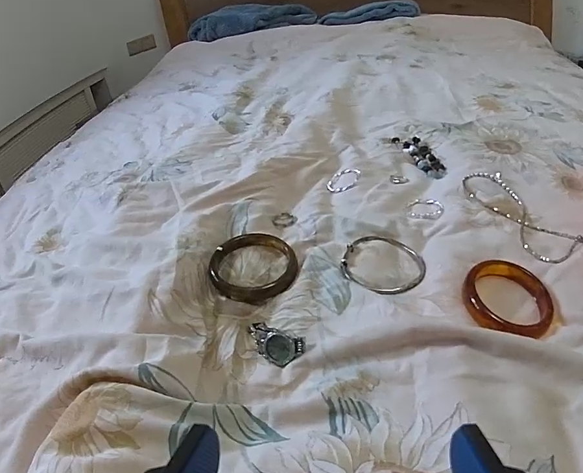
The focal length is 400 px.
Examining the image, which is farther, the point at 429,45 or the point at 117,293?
the point at 429,45

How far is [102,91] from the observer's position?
6.667ft

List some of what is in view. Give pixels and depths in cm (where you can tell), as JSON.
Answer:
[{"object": "dark olive bangle", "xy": [254, 267]}, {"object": "watch", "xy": [278, 345], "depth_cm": 27.3}, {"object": "silver chain necklace", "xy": [520, 218]}, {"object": "thin silver hoop", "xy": [384, 273]}, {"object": "dark bead bracelet", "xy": [419, 155]}, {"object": "amber bangle", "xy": [508, 297]}]

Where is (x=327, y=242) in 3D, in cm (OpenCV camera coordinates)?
(3.2, 0.5, 35.8)

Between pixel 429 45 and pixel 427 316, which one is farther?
pixel 429 45

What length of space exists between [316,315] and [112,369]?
150 millimetres

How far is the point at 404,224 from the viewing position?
0.36 m

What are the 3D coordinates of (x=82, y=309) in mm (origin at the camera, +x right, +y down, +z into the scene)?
(-193, 57, 326)

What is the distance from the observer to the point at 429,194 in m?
0.40

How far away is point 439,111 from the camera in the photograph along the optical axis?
0.60m

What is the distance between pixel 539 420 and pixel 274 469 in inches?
6.04

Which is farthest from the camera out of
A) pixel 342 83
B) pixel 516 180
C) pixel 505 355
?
pixel 342 83

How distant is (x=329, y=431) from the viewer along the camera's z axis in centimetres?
20.8

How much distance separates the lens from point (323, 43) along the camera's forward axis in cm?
122.3

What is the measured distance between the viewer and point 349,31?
1.30 m

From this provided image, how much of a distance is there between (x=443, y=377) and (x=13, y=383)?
34.9cm

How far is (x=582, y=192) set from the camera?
361 mm

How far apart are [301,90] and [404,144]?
377 millimetres
